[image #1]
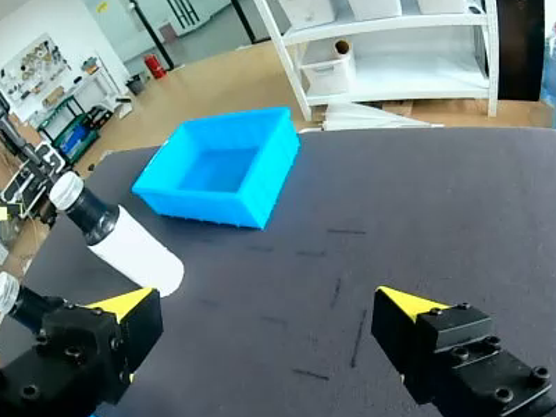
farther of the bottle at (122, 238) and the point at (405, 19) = point at (405, 19)
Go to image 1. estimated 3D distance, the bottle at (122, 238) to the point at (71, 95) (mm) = 4517
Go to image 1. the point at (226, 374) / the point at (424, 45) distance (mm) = 1844
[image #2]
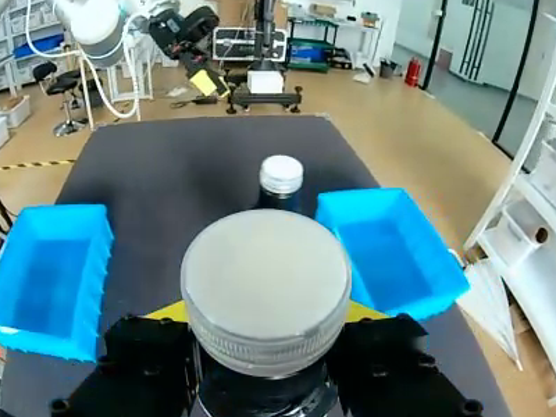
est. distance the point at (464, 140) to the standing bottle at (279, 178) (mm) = 3191
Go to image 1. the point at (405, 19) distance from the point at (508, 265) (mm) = 1210
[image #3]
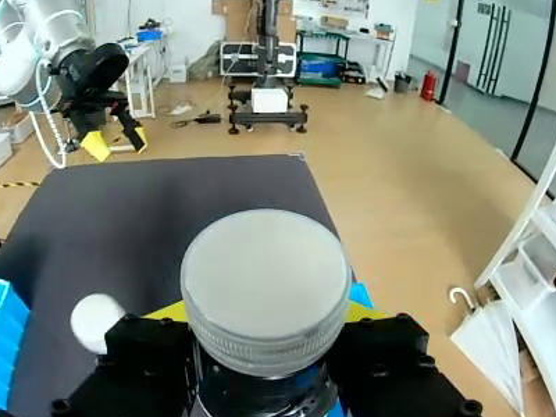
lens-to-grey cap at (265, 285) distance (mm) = 69
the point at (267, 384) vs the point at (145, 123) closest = point at (267, 384)
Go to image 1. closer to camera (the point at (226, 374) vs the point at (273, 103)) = point at (226, 374)
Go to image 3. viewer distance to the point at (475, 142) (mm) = 2735
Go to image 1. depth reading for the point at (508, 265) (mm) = 222
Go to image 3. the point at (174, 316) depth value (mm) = 94
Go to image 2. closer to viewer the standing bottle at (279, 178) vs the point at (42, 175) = standing bottle at (279, 178)
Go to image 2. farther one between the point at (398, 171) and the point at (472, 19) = point at (472, 19)
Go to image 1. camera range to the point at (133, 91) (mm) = 3807
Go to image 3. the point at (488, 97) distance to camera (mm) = 2777
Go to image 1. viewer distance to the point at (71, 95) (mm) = 3327
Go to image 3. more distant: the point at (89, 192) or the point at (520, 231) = point at (520, 231)
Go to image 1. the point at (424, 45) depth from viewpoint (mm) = 1390
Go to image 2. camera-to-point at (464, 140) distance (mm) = 2653
